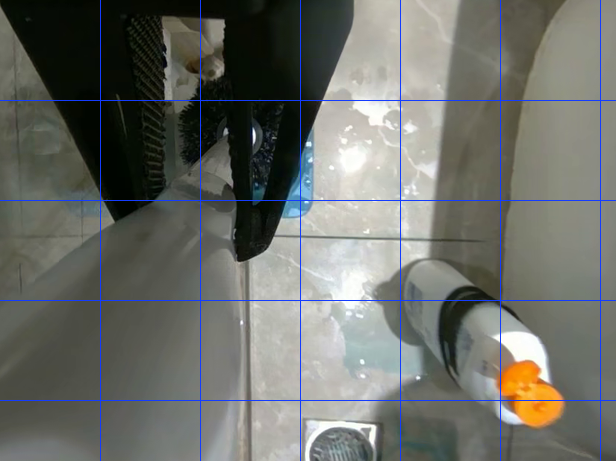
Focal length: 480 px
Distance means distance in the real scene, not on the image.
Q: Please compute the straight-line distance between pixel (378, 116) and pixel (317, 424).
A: 393 millimetres
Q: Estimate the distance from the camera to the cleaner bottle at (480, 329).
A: 398 millimetres
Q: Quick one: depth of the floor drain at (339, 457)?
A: 640 millimetres
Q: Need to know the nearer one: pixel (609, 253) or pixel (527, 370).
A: Pixel (527, 370)
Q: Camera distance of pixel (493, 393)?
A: 374 millimetres
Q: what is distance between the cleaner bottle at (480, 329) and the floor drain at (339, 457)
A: 339 millimetres
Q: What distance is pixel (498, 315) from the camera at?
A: 409 millimetres
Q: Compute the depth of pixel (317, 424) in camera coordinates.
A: 632 millimetres
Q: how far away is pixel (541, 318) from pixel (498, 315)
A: 146 millimetres
